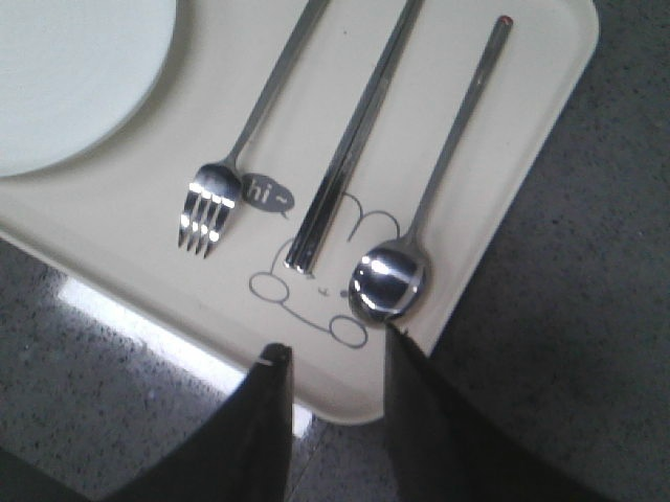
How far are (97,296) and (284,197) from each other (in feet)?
0.354

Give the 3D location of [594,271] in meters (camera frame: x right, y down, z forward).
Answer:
(0.135, 0.017, 0.267)

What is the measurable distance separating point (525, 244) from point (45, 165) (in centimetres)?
24.8

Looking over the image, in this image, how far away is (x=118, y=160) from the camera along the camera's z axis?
0.276 metres

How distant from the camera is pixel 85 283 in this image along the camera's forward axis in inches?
10.25

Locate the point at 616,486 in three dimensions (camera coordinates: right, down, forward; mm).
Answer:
(138, 120, 251)

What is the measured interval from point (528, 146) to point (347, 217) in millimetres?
102

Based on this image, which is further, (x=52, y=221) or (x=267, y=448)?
(x=52, y=221)

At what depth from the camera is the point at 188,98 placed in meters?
0.280

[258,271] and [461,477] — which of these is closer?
[461,477]

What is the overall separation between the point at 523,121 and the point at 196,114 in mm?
176

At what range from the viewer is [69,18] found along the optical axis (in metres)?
0.286

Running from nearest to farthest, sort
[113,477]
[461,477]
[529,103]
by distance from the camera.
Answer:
[461,477]
[113,477]
[529,103]

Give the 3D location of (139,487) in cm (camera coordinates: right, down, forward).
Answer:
(-2.4, 3.1, 6.4)

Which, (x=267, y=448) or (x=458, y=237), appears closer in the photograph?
(x=267, y=448)

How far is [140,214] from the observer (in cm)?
27.1

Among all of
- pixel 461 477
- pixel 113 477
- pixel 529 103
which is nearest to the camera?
pixel 461 477

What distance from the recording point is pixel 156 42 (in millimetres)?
275

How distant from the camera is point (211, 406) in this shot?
0.257m

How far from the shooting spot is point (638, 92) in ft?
0.927

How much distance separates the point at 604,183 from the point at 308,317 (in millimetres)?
171

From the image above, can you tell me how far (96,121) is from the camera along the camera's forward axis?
0.885 ft

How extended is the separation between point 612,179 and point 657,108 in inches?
1.91
